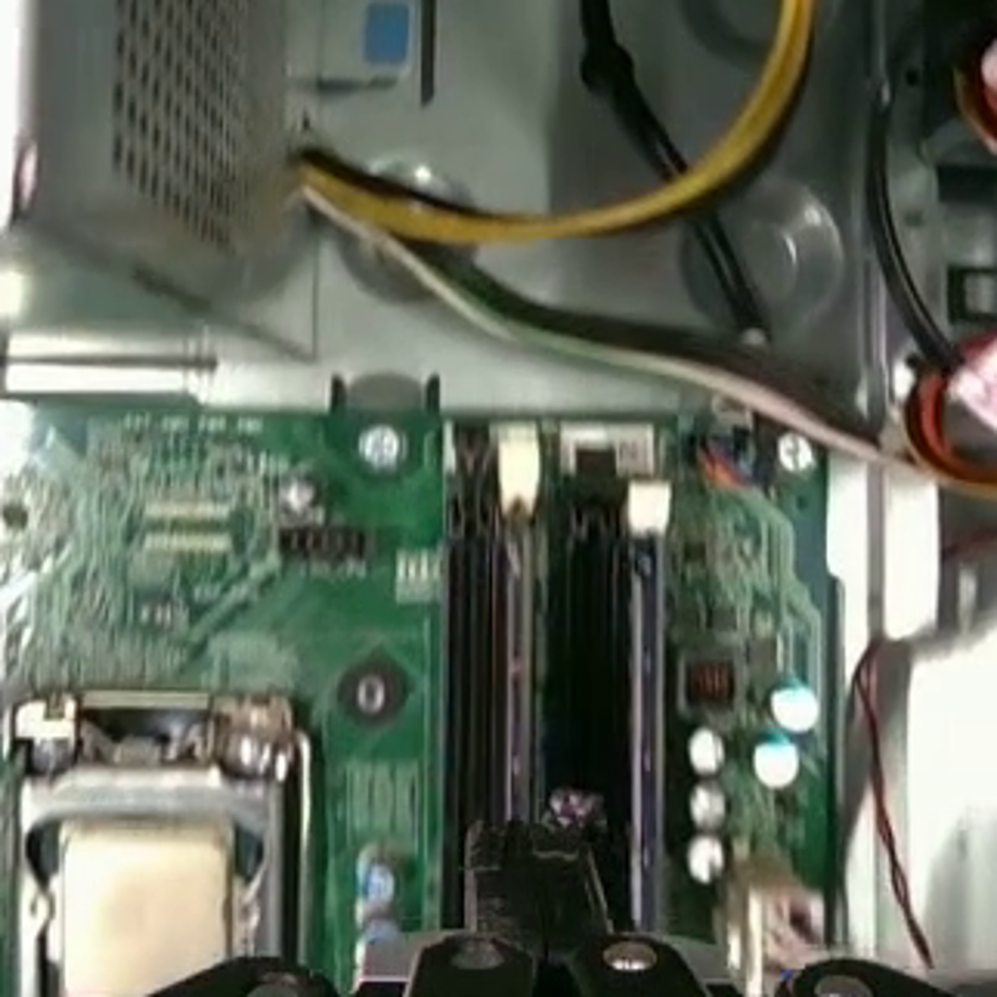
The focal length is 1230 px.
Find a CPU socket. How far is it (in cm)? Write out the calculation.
Position in the image: (159, 800)
Edges: (19, 870), (300, 865)
Apparent span = √((300 - 19)² + (870 - 865)²) = 281 px
Actual span ≈ 4.8 cm
Distance = focal length × actual span / apparent span = 1230 × 4.8 / 281 = 21.0 cm
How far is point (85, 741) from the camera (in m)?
0.212
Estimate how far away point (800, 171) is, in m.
0.230
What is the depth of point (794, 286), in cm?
22.9
